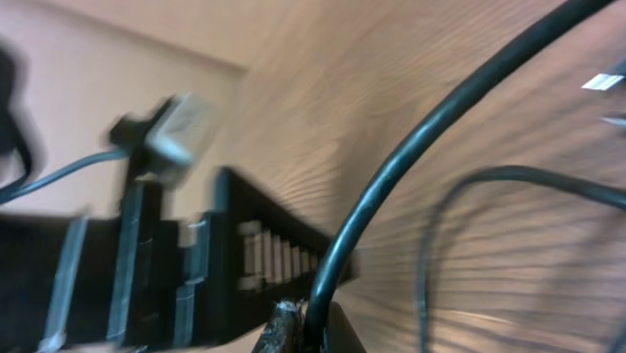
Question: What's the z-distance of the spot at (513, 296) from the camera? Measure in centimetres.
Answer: 14.6 centimetres.

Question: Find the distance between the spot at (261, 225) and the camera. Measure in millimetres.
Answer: 150 millimetres.

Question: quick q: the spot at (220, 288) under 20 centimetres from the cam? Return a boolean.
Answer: True

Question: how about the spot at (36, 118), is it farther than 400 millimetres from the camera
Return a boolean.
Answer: True

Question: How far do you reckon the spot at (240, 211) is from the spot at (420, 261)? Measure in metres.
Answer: 0.106 metres.

